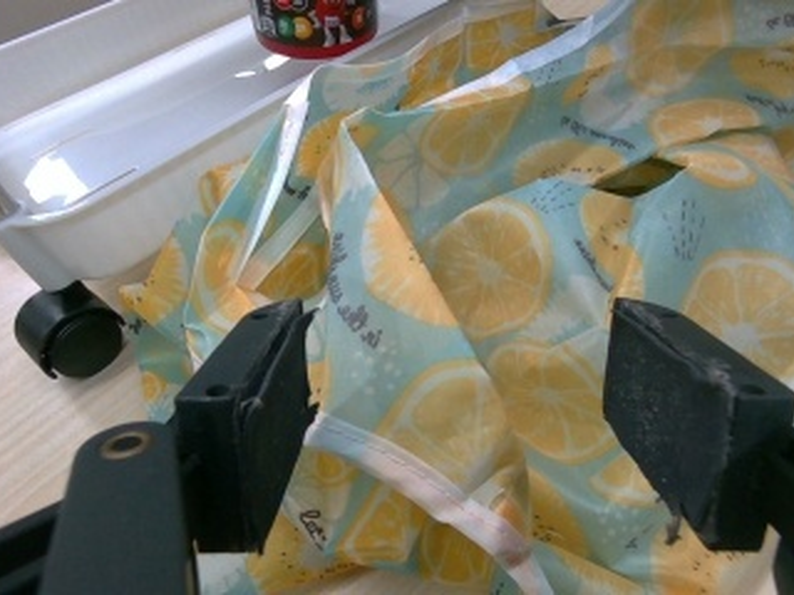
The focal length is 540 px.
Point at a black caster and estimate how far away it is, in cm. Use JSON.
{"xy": [68, 326], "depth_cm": 21.2}
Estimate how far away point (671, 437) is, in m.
0.083
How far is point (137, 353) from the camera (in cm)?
22.5
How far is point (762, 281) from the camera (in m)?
0.170
